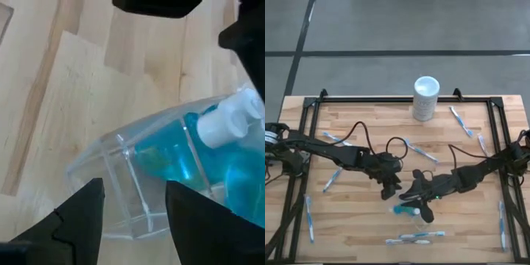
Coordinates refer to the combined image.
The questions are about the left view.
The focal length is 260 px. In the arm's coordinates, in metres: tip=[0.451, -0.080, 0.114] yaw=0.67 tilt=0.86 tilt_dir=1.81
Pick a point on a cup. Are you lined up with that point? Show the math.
Cup: at (125, 178)
Going straight down, the gripper lands at: (68, 218)
Error right in the picture ≈ 0.046 m
Error up in the picture ≈ 0.036 m
Picture right, in the arm's axes = (cos(yaw), sin(yaw)) = (cos(0.67), sin(0.67)) = (0.784, 0.621)
Picture up, in the arm's axes = (-sin(yaw), cos(yaw)) = (-0.621, 0.784)
Move = error right × picture right + error up × picture up = 0.046 × (0.784, 0.621) + 0.036 × (-0.621, 0.784) = (0.014, 0.057) m
Target = tip + move = (0.451, -0.080) + (0.014, 0.057) = (0.465, -0.023) m
Distance to move = √(0.014² + 0.057²) = 0.059 m
Lined up (within 0.02 m)? 0.059 ≥ 0.02, so no
